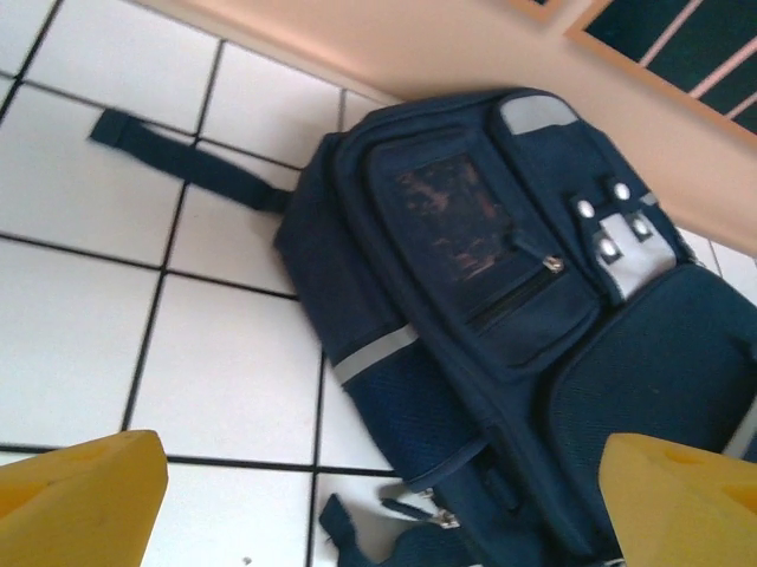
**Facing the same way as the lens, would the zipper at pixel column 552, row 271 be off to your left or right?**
right

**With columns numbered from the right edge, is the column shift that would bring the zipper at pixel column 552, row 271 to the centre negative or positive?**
positive

